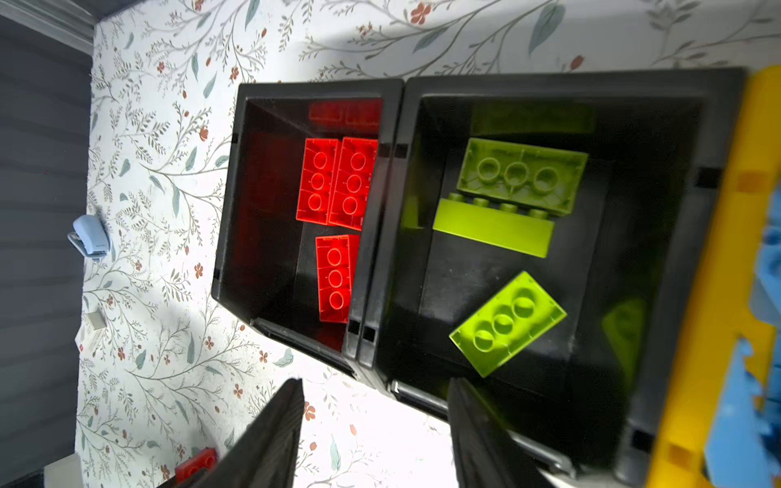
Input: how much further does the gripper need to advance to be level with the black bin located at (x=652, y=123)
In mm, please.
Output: 60mm
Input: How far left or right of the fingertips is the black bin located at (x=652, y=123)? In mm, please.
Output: Right 113mm
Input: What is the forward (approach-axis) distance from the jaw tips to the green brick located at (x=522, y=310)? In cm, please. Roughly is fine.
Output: 7cm
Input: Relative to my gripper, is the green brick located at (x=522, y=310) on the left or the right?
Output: Right
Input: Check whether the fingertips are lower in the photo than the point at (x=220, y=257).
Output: Yes
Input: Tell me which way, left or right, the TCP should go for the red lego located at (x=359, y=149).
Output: Left
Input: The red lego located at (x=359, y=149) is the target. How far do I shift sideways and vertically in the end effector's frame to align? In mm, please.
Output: Left 17mm / up 52mm
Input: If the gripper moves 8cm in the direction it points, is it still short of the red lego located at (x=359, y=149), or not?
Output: Yes
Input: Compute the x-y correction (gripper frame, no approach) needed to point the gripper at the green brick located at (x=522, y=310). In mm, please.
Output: Right 89mm / down 26mm
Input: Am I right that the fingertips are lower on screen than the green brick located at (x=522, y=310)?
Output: Yes
